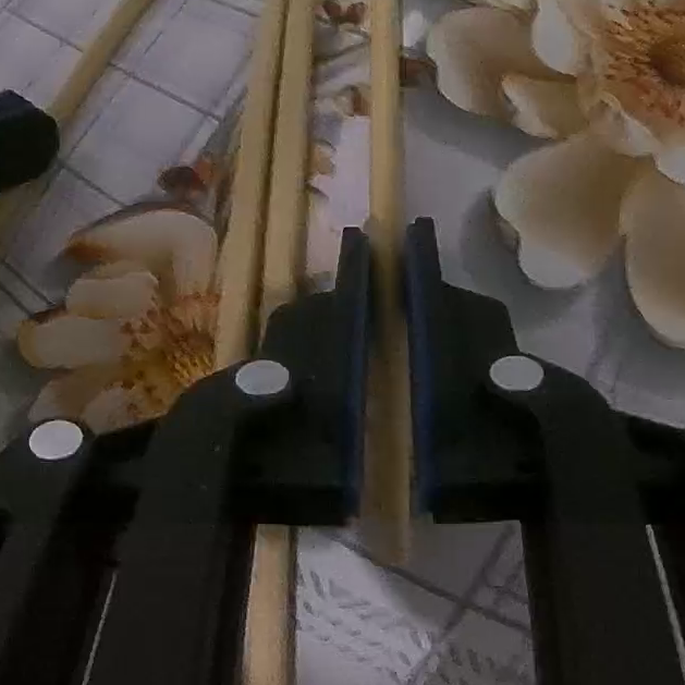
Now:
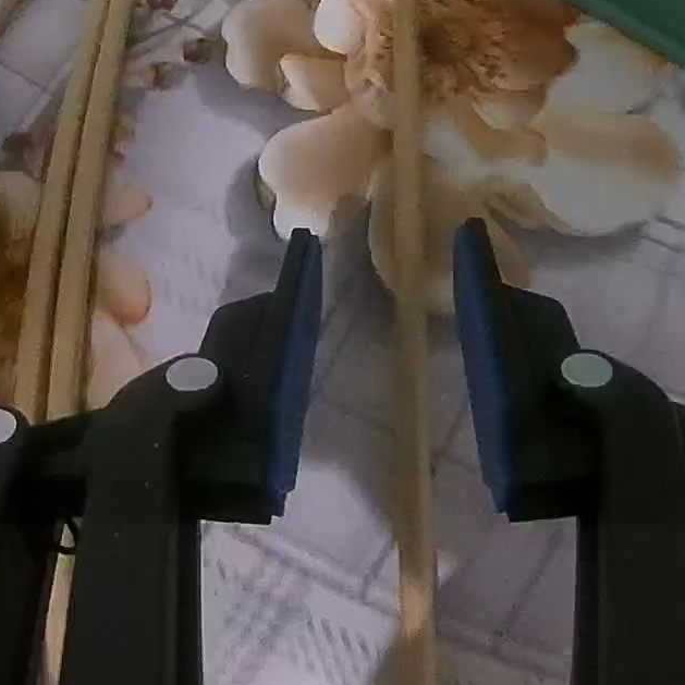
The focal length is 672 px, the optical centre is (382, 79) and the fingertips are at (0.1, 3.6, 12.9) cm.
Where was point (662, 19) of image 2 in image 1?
out of view
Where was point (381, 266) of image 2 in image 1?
[645, 306]
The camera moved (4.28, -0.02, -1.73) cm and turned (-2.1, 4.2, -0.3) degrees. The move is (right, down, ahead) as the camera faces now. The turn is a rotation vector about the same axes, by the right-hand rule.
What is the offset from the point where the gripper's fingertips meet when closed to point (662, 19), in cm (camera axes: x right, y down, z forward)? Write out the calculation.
Match in image 1: out of view, so can't triangulate
Estimated depth ≈ 15.6 cm
Right of the camera ≈ 7.0 cm
Down from the camera ≈ -1.5 cm
Offset = (right, down, depth) - fingertips = (7.0, -1.5, 15.6) - (0.1, 3.6, 12.9) = (6.9, -5.1, 2.7) cm
If I closed now, would that point be between the fingertips? no
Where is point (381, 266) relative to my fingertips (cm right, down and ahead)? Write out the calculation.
Match in image 1: (645, 306)
Lens distortion: too large to triangulate
Estimated depth ≈ 14.2 cm
Right of the camera ≈ 0.0 cm
Down from the camera ≈ 4.1 cm
Offset = (right, down, depth) - fingertips = (0.0, 4.1, 14.2) - (0.1, 3.6, 12.9) = (-0.1, 0.5, 1.3) cm
If I closed now, would that point be between the fingertips? maybe
